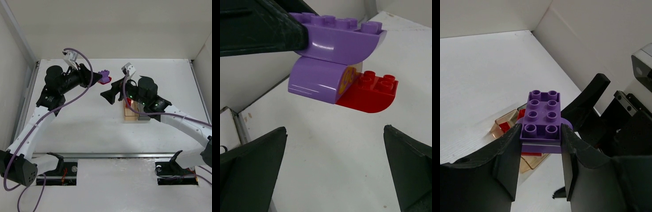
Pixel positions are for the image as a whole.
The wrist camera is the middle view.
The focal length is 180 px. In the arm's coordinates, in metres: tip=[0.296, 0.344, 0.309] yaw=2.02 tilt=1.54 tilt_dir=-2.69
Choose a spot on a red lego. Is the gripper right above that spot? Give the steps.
Red lego: pixel (374, 91)
Going straight down, the gripper lands at: (334, 129)
Gap right in the image: about 0.039 m
Gap up in the image: about 0.005 m
Image right, in the arm's axes = (cos(yaw), sin(yaw)) = (cos(2.02), sin(2.02)) = (-0.434, 0.901)
Image up, in the arm's axes = (-sin(yaw), cos(yaw)) = (-0.901, -0.434)
Move = gap right * image right + gap up * image up = 0.039 * (-0.434, 0.901) + 0.005 * (-0.901, -0.434) = (-0.021, 0.033) m
Goal = tip + move = (0.296, 0.344) + (-0.021, 0.033) = (0.275, 0.377) m
Distance to move = sqrt((-0.021)^2 + 0.033^2) = 0.039 m
Lined up (within 0.02 m)? 0.039 >= 0.02, so no
